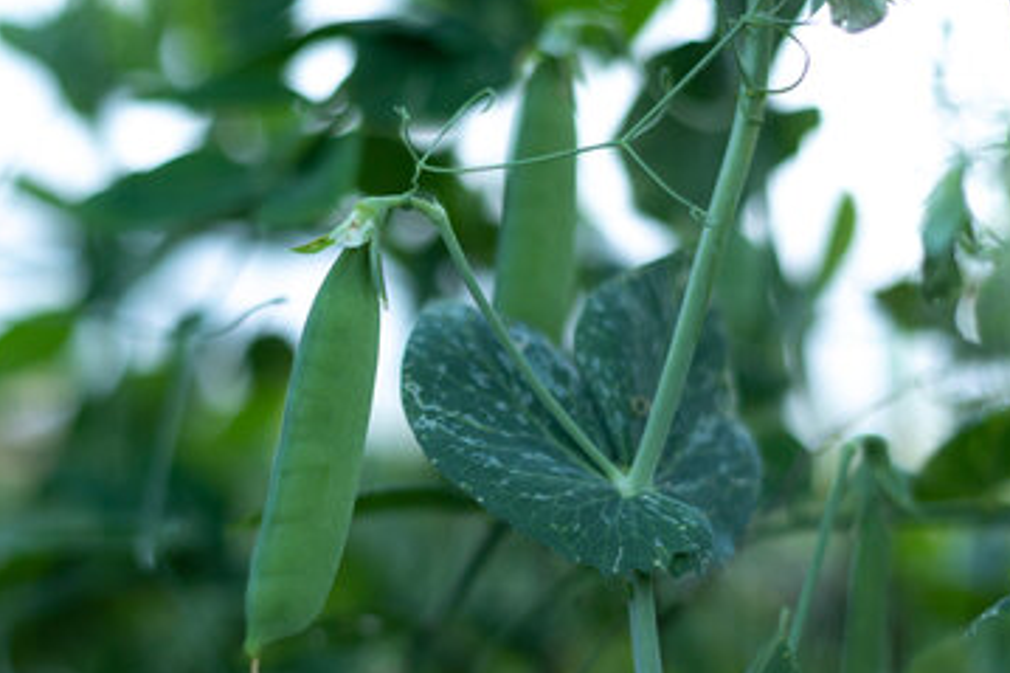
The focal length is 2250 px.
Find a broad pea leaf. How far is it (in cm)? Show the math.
Pixel: (606, 409)
Edge pixels: (406, 353), (752, 502)
Span in the image = √((752 − 406)² + (502 − 353)²) = 377 px
True span ≈ 6.8 cm
Distance = focal length × true span / span in the image = 2250 × 6.8 / 377 = 40.6 cm
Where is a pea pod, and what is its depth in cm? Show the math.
Pixel: (316, 454)
Edge pixels: (257, 657), (361, 246)
Span in the image = √((361 − 257)² + (657 − 246)²) = 424 px
True span ≈ 7.0 cm
Distance = focal length × true span / span in the image = 2250 × 7.0 / 424 = 37.1 cm
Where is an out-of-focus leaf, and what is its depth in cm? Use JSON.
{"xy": [997, 654], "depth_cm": 38.6}
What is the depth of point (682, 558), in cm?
38.9
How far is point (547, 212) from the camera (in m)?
0.44
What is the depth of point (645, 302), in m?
0.43
